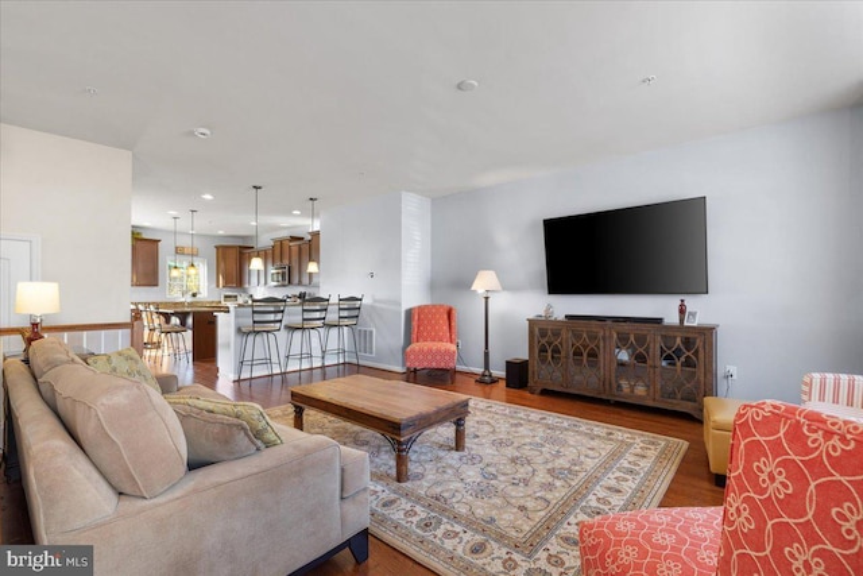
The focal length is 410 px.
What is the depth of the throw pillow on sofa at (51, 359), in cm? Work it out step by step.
Endpoints: (48, 336), (55, 412)
Real size: about 35.2 cm
Apparent size = sqrt((55 - 48)^2 + (412 - 336)^2) = 76 px
Distance = focal length * real size / apparent size = 410 * 35.2 / 76 = 189.9 cm
